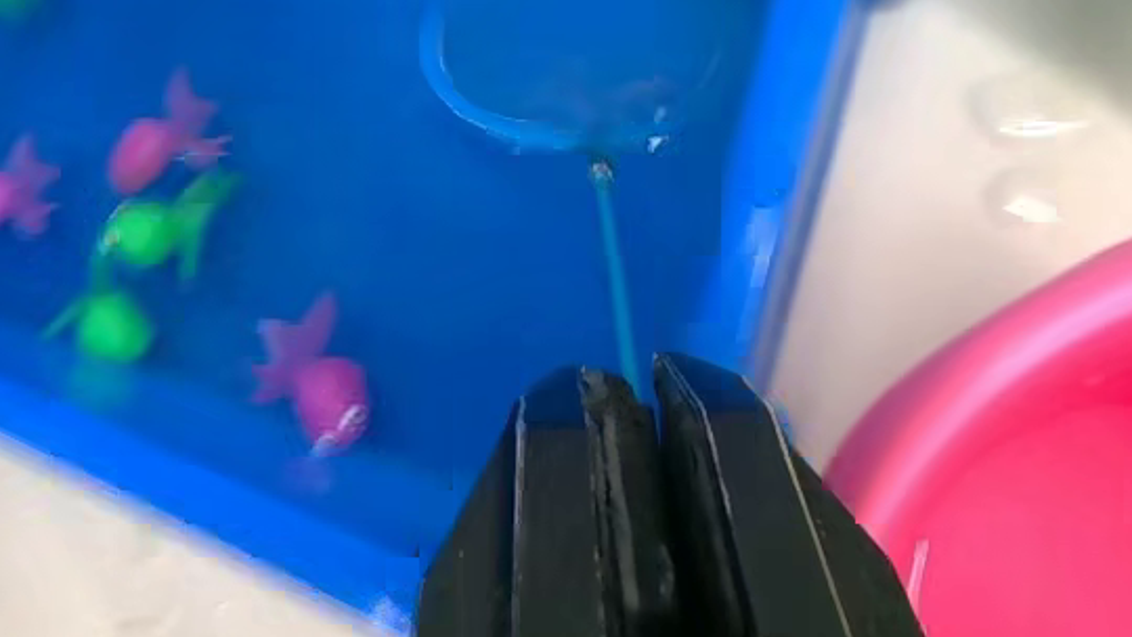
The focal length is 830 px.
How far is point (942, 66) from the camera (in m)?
0.187
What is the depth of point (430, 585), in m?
0.062
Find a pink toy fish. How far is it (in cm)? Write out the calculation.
Pixel: (151, 145)
Opposite edges: (122, 192), (210, 103)
Size in pixels = sqrt((210 - 122)^2 + (192 - 103)^2) = 125 px
Physical size ≈ 3.6 cm
Depth = focal length * physical size / size in pixels = 830 * 3.6 / 125 = 23.9 cm
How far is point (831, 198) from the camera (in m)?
0.188
